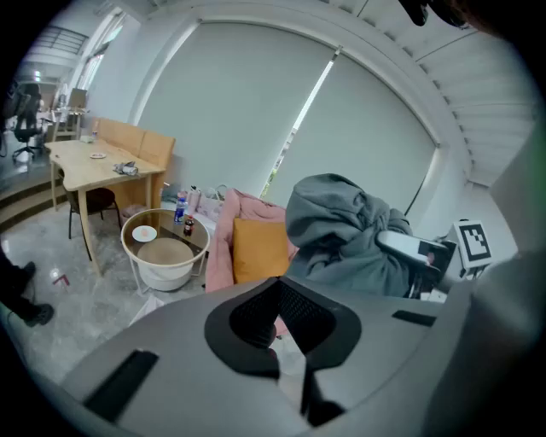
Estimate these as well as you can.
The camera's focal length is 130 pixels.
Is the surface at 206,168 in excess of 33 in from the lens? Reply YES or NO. YES
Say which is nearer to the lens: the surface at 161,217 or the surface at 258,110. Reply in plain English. The surface at 161,217, it seems.
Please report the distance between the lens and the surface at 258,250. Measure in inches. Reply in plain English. It's about 27.4 in away.
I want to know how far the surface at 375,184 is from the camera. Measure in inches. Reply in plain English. It's about 46.9 in away.
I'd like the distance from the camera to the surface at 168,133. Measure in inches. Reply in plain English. About 36.4 in from the camera.
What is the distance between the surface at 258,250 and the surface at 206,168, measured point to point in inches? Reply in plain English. It comes to 36.9 in.
